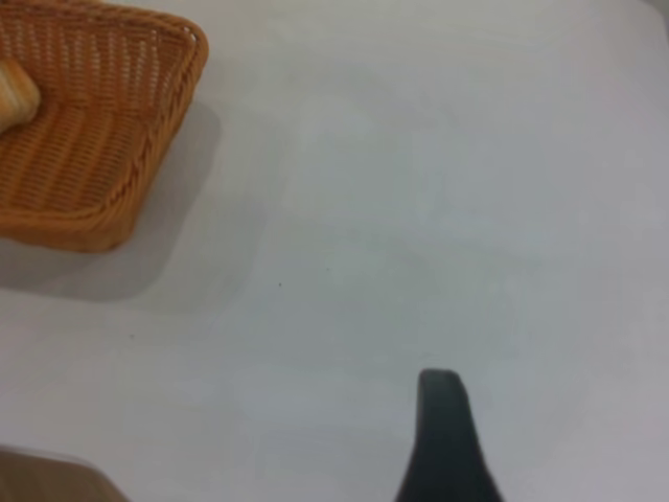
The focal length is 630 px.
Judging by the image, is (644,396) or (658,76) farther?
(658,76)

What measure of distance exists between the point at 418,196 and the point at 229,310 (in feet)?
0.611

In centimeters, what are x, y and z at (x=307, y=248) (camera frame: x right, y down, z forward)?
(-1.7, -0.6, 49.9)

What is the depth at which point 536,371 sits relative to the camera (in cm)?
46.1

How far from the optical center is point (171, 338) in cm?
45.1

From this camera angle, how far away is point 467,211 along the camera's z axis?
1.738 feet

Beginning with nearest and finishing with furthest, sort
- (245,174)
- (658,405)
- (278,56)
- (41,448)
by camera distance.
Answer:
(41,448) < (658,405) < (245,174) < (278,56)

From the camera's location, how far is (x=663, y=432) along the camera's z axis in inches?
17.56

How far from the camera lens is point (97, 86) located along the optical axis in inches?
20.53

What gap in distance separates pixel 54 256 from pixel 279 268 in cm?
16.6

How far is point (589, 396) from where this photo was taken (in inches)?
17.90

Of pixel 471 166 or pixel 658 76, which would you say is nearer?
pixel 471 166

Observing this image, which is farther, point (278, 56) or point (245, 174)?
point (278, 56)

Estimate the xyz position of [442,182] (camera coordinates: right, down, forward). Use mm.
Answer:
(97, -63, 543)

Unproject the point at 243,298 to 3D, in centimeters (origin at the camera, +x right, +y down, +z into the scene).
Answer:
(-6.4, 3.1, 47.2)

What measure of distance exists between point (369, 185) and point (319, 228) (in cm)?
6.2

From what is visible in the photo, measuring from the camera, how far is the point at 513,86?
609mm

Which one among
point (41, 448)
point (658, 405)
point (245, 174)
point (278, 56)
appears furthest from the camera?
point (278, 56)

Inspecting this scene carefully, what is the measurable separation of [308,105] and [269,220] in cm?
13.0

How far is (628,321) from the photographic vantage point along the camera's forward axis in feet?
1.604

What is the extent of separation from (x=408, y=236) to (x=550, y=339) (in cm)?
13.2

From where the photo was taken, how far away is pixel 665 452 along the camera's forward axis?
43.9cm

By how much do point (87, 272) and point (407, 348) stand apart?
242mm
